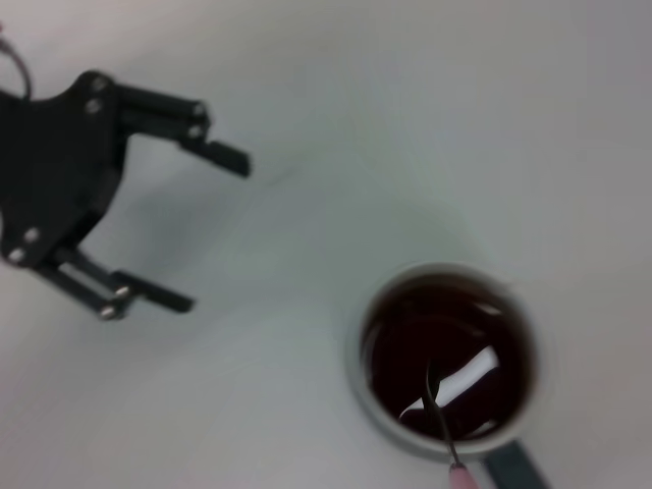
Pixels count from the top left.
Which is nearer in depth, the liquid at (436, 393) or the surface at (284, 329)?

The liquid at (436, 393)

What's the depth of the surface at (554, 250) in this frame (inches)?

13.3 in

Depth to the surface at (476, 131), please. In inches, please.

14.3 in

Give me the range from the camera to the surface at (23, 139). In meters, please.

0.224 m

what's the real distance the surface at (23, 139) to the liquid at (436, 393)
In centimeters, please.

20.5 cm

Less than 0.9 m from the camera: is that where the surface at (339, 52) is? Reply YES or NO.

YES

